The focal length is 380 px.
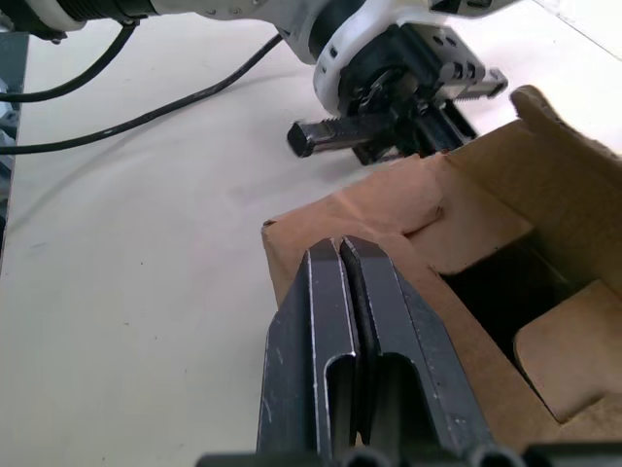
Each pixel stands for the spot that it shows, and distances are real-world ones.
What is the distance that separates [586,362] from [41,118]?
0.33 meters

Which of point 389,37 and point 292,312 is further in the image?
point 389,37

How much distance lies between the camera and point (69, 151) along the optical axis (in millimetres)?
248

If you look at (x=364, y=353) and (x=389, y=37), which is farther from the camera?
(x=389, y=37)

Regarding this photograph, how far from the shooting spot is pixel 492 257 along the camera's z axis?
0.11m

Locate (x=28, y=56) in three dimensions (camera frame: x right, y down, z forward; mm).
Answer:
(-233, -144, 314)

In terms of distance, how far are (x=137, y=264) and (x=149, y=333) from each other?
40mm

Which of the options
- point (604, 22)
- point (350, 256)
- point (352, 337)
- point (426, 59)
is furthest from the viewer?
point (604, 22)

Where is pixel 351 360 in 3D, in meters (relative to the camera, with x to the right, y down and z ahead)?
(0.007, 0.020, 0.061)

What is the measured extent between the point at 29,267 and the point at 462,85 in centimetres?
23.3

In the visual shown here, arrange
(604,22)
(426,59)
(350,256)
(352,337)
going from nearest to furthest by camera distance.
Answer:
1. (352,337)
2. (350,256)
3. (426,59)
4. (604,22)

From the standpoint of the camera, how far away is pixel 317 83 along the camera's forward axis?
178mm

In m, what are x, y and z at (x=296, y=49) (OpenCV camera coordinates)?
(-0.007, -0.096, 0.202)

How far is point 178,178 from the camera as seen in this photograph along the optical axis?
0.736 ft

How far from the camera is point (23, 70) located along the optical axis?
304 mm

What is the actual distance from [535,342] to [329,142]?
10.5cm

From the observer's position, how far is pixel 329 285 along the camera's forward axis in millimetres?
72

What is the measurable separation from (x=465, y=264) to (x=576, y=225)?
2.9cm

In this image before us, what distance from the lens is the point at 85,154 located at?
0.24 m

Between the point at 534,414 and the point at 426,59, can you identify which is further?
the point at 426,59

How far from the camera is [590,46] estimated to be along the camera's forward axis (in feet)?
0.84

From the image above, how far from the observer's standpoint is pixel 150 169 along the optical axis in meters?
0.23
